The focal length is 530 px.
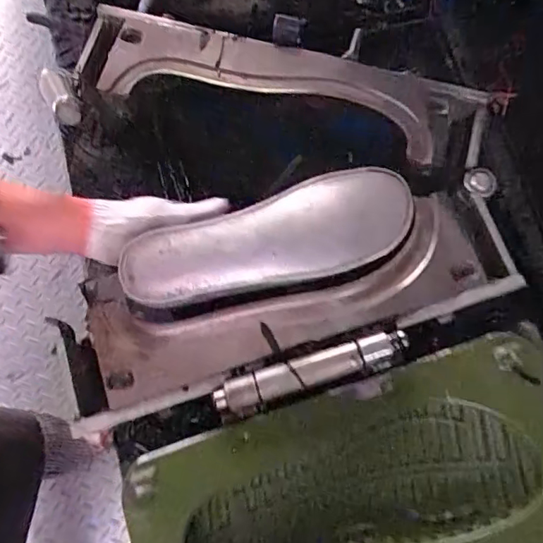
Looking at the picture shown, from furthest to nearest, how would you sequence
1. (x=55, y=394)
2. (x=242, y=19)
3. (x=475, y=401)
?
(x=55, y=394) > (x=242, y=19) > (x=475, y=401)

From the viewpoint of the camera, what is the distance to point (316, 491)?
431 mm

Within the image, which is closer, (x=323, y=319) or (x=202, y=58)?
(x=323, y=319)

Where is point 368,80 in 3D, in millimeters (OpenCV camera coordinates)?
(91, -181, 503)

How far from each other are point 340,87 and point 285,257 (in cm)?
17.0

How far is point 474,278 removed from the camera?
17.93 inches

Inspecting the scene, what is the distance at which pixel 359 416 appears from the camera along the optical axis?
1.440 ft

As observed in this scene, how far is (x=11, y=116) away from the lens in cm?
132.7

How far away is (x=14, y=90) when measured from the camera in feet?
4.41

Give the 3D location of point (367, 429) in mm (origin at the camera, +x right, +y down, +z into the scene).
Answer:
(79, 130, 441)

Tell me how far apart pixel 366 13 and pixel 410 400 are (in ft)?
1.68

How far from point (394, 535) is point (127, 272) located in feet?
0.99

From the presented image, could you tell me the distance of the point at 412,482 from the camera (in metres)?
0.43

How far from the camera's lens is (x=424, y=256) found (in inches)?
17.89

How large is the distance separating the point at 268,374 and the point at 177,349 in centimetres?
7.8

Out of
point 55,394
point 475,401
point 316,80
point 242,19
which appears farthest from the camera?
point 55,394

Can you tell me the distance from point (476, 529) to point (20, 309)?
1.08m

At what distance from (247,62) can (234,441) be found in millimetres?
344

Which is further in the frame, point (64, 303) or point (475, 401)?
point (64, 303)

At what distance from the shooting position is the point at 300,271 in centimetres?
44.2

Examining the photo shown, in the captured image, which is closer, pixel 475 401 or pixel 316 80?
pixel 475 401

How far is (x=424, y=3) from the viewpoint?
658 mm

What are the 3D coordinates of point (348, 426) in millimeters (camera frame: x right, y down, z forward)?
(63, 127, 439)
